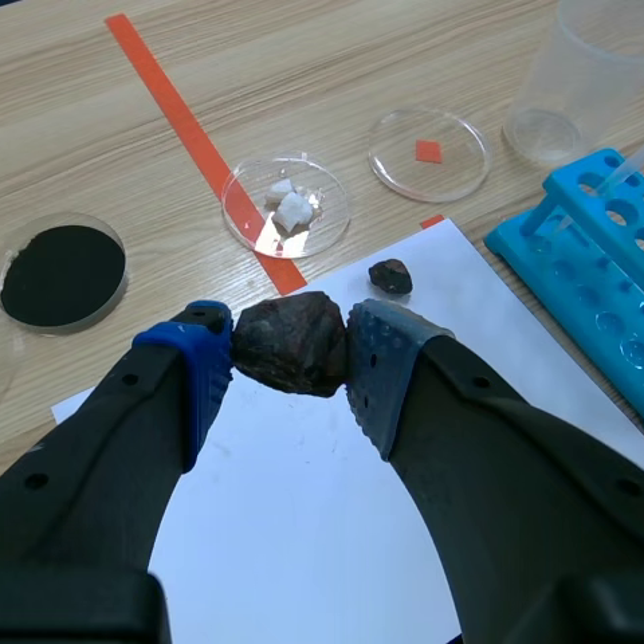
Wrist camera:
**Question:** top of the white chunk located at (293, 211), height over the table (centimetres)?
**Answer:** 1.6 centimeters

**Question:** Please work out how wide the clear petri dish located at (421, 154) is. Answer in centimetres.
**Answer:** 9.3 centimeters

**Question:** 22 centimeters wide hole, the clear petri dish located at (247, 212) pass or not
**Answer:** Yes

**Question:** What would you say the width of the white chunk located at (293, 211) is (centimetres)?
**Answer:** 2.3 centimeters

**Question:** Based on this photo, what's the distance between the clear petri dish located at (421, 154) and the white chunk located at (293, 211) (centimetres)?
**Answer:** 12.3 centimeters

